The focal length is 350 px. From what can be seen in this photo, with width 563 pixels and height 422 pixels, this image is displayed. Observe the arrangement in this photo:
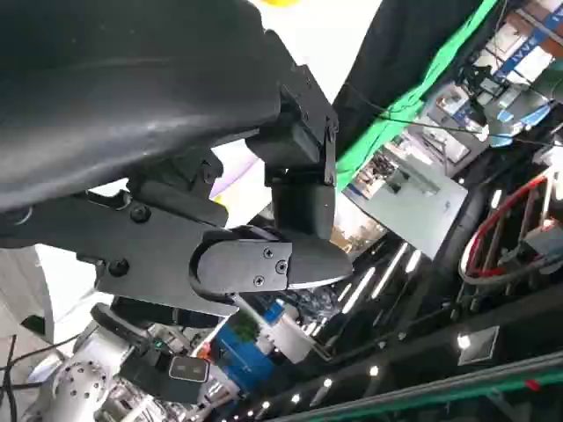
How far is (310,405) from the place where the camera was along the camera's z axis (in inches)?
173.96

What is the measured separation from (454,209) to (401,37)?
0.992m

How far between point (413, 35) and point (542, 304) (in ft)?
8.157

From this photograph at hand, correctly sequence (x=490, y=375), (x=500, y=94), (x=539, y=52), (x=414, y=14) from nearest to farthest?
(x=414, y=14) → (x=500, y=94) → (x=490, y=375) → (x=539, y=52)

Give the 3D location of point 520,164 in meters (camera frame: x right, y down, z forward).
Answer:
(2.951, -0.602, 4.323)

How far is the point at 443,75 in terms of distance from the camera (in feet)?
3.461

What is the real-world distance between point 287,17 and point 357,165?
0.759 metres

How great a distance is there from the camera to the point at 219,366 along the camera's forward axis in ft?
18.552

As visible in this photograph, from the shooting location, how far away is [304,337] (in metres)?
5.258

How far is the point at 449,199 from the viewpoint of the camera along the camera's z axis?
155.3 cm

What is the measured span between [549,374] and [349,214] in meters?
3.019

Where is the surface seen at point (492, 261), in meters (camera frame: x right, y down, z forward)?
(2.081, 0.500, 3.475)

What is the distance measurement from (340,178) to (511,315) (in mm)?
2306

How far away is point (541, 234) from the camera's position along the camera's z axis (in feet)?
8.993

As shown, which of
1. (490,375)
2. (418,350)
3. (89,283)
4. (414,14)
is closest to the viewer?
(89,283)

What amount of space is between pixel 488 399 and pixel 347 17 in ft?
9.668

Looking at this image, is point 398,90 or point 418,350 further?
point 418,350

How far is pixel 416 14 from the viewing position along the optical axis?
718 mm

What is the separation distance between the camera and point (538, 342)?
8.565ft

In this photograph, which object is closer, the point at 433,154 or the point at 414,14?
the point at 414,14

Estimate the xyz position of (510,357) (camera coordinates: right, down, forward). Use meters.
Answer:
(1.725, 1.121, 2.632)

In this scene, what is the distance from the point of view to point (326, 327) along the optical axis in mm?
5067

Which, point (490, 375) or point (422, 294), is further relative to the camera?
point (422, 294)
